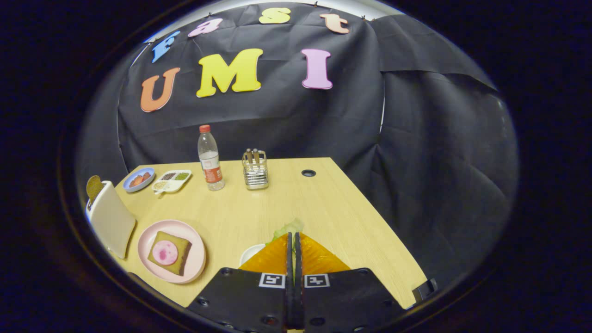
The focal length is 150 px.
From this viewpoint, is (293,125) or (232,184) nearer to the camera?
(232,184)

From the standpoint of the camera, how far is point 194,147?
2.233 feet

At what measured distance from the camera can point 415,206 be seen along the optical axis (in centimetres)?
55.2

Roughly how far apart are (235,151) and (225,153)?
0.056m

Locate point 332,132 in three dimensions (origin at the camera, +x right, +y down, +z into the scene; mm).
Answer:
(187, -245, 824)

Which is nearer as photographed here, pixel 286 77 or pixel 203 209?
pixel 203 209

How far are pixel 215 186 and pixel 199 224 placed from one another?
17.3cm

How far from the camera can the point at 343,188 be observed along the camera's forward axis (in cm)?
50.6

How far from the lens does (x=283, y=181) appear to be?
1.751ft

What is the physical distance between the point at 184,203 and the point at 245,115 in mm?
565

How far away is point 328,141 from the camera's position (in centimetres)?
84.7

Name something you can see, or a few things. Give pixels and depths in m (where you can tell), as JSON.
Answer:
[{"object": "white toaster", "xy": [110, 220]}, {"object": "pink plate", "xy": [196, 258], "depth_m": 0.181}, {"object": "blue dish", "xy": [138, 179]}, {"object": "water bottle", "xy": [209, 159]}, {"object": "wire holder", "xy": [255, 170]}, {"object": "wooden table", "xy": [333, 208], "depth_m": 0.405}]

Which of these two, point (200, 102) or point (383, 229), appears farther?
point (200, 102)

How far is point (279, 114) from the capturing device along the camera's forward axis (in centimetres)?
73.0

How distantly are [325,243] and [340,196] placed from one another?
208mm

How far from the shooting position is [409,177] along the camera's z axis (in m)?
0.601

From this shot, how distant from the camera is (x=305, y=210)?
39.4cm

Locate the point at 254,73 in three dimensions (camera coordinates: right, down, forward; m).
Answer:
(-0.238, -0.572, 0.591)
